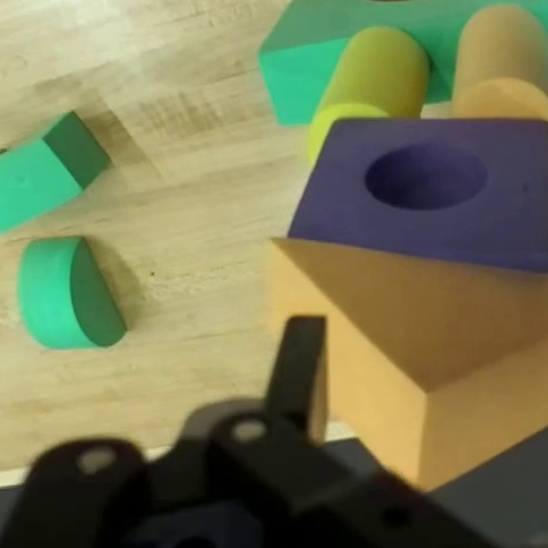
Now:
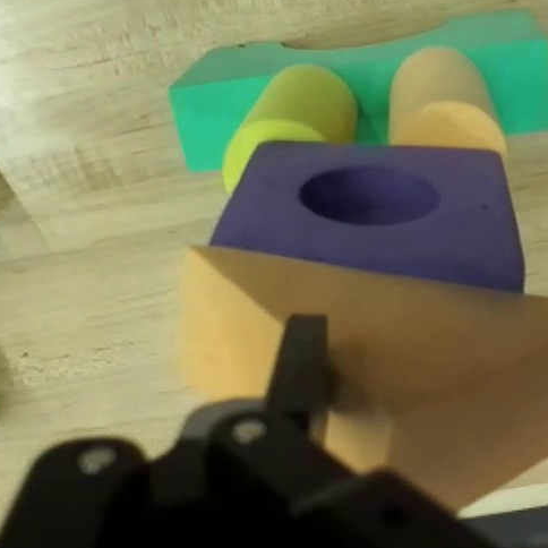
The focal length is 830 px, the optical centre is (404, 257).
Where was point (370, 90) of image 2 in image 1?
[440, 41]
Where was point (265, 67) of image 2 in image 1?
[342, 24]
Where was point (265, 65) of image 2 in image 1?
[342, 20]
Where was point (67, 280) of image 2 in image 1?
[182, 209]
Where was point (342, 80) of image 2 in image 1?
[412, 39]
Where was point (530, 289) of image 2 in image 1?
out of view
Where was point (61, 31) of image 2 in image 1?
out of view
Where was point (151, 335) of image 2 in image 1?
[258, 255]
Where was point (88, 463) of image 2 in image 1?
on the gripper
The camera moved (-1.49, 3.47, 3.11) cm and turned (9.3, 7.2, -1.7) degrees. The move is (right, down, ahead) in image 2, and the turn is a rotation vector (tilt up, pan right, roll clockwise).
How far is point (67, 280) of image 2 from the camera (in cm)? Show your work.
Same point in image 1: (182, 209)
Lens distortion: small
Without the rotation = (182, 209) rotated by (-9.3, -7.2, 1.7) degrees = (64, 337)
Disparity in y = 337 - 280 = 57 px
Pixels from centre = 337 - 257 = 80 px
Depth = (focal length · move down - pixels from centre · move ahead) / disparity = (830 · 3.47 - 80 · 3.11) / 57 = (2880.1 - 248.8) / 57 = 2631.3 / 57 = 46.2 cm
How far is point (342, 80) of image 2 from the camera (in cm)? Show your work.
Same point in image 1: (412, 39)
Lens distortion: small
Without the rotation = (412, 39) rotated by (-9.3, -7.2, 1.7) degrees = (313, 176)
Disparity in y = 176 - 80 = 96 px
Pixels from centre = 176 - 257 = -81 px
Depth = (focal length · move down - pixels from centre · move ahead) / disparity = (830 · 3.47 - (-81) · 3.11) / 96 = (2880.1 - (-251.91)) / 96 = 3132.01 / 96 = 32.6 cm
